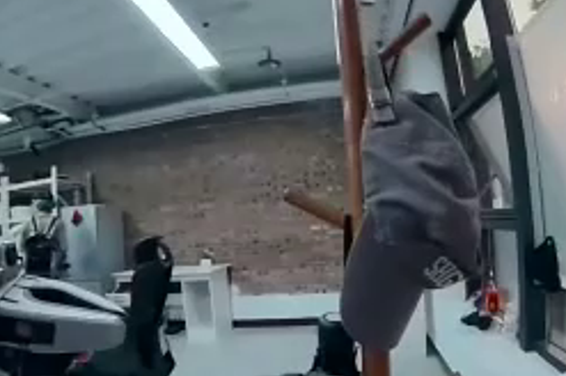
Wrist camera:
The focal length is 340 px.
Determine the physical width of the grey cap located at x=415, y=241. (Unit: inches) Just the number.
3.9

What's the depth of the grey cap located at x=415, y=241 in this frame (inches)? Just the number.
11.5

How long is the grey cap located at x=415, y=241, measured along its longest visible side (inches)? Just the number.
9.7

